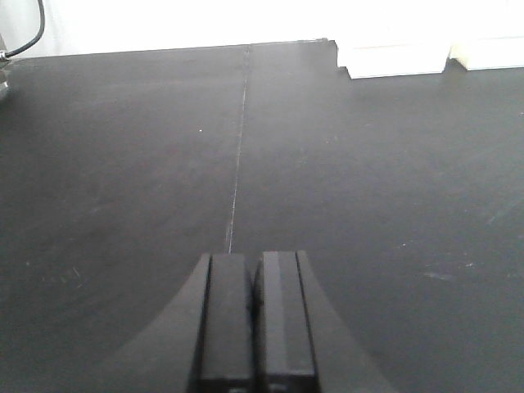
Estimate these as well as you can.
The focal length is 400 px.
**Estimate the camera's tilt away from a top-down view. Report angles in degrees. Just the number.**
52

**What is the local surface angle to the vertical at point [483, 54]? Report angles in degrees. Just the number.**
9

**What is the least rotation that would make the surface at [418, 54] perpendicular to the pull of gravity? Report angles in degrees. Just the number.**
80

